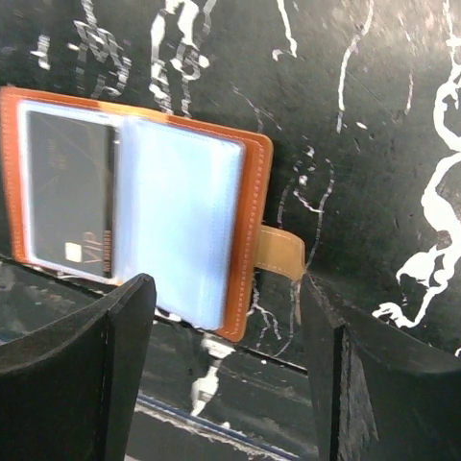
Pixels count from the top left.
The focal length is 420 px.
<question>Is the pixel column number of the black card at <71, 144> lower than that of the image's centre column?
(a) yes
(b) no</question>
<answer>(a)</answer>
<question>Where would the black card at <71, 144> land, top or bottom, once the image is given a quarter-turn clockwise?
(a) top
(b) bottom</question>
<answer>(a)</answer>
